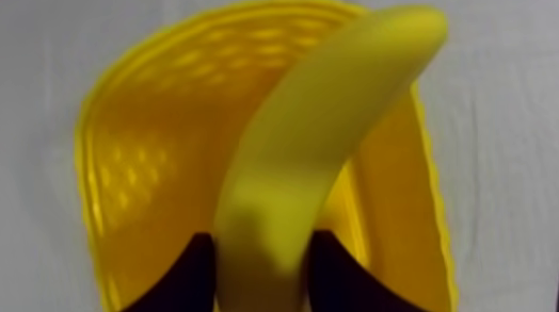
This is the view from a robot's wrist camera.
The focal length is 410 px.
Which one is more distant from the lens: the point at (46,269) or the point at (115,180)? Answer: the point at (46,269)
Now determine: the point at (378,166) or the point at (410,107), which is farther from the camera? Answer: the point at (378,166)
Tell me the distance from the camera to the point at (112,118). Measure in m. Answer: around 0.240 metres
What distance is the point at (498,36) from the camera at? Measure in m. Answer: around 0.292 metres
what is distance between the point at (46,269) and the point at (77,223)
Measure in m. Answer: around 0.068 metres
